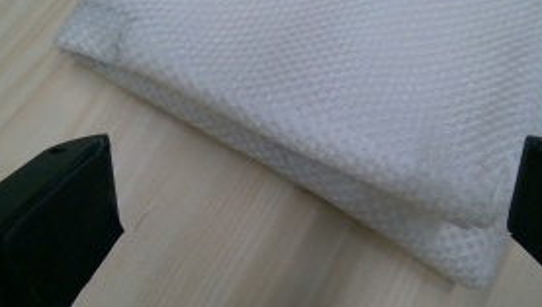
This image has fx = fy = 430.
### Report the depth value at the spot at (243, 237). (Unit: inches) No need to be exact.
7 inches

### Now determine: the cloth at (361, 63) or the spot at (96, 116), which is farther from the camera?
The spot at (96, 116)

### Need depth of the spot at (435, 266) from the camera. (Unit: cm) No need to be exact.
16 centimeters

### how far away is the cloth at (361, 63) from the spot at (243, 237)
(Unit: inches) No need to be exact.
3 inches

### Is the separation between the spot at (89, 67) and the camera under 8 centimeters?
Nope

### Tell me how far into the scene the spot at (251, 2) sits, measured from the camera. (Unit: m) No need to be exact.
0.16 meters

